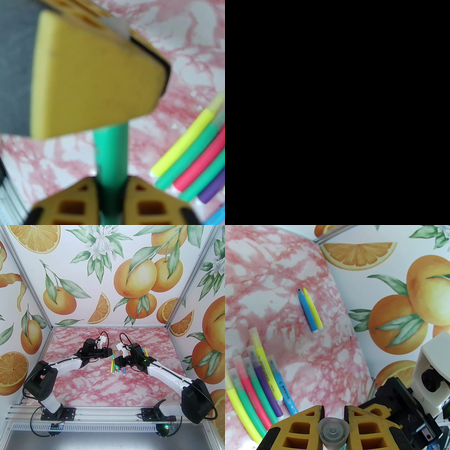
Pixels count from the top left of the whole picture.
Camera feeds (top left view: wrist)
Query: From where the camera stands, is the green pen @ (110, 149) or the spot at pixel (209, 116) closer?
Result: green pen @ (110, 149)
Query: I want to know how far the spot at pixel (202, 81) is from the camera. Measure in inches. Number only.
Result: 8.8
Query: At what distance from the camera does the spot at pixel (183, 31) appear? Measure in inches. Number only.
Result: 9.8
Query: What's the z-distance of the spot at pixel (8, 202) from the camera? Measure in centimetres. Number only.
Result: 36.2
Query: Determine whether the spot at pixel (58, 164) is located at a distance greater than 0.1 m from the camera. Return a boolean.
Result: true
